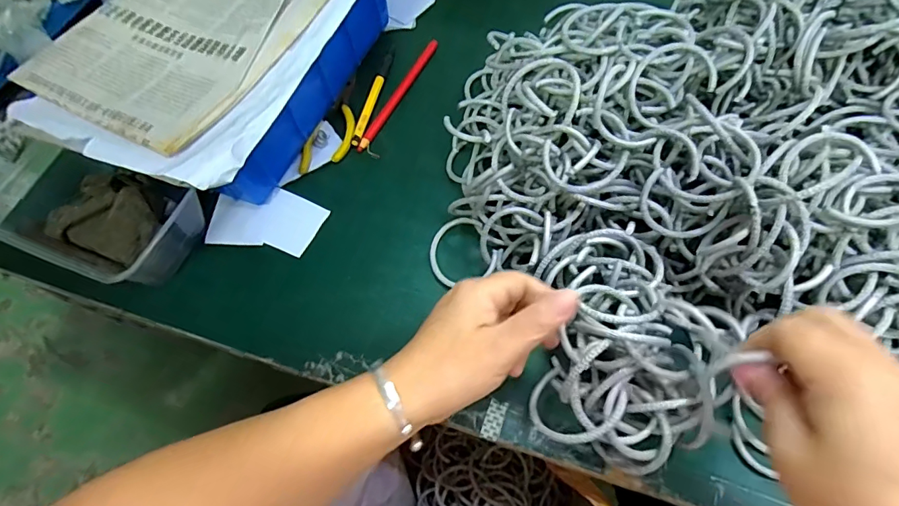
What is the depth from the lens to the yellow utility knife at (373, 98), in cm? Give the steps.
Edge pixels: (391, 48), (352, 147)
True size across the view ~ 10.8 cm
Apparent size = sqrt((391 - 352)**2 + (147 - 48)**2) = 106 px
Focal length ~ 470 px
Distance = focal length * true size / apparent size = 470 * 10.8 / 106 = 47.9 cm
